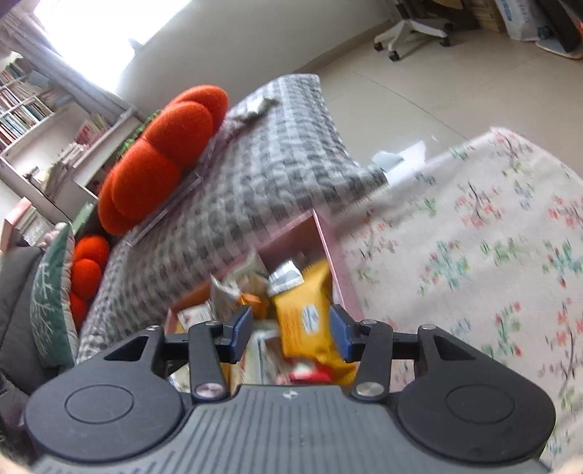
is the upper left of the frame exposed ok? Not entirely, there's a blown-out bright patch near the top left.
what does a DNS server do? It translates domain names into IP addresses.
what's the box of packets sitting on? A white floral-patterned fabric, like a bedsheet.
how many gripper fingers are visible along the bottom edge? There are two, one on the left and one on the right.
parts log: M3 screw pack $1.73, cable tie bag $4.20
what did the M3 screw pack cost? The M3 screw pack cost $1.73.
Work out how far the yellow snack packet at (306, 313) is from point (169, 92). Around 213.7 cm.
